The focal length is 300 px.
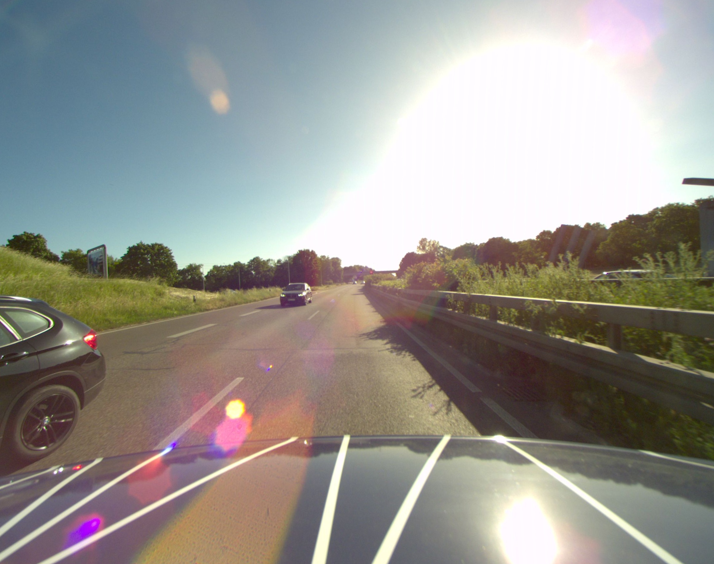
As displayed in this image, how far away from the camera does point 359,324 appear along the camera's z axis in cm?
1158

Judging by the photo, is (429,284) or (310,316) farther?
(310,316)

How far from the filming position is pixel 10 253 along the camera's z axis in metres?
19.9

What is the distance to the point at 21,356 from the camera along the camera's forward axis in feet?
8.38

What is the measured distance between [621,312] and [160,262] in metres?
91.3

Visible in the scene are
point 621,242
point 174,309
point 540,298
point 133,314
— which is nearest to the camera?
point 540,298

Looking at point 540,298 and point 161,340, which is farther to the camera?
point 161,340

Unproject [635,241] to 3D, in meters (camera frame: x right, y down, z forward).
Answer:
(72.99, -10.55, 80.76)

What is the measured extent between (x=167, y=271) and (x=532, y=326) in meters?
83.3

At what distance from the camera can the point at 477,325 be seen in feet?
19.8

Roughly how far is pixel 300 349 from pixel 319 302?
17.2 metres

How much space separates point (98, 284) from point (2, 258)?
32.5 feet

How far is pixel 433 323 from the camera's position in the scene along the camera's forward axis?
8.84 metres

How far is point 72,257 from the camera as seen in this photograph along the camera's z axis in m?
63.4

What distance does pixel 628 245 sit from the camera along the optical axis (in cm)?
8122

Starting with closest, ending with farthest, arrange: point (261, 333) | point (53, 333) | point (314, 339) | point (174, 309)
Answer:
point (53, 333)
point (314, 339)
point (261, 333)
point (174, 309)

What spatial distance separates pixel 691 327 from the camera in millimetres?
3532

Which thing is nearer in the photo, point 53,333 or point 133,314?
point 53,333

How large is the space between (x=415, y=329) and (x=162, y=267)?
256 feet

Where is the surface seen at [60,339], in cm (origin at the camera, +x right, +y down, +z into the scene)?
(-318, 62, 306)

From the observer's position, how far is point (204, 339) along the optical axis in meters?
9.16

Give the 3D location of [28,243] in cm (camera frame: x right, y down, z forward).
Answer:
(-6803, -786, 5924)

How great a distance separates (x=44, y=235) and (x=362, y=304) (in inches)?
3201
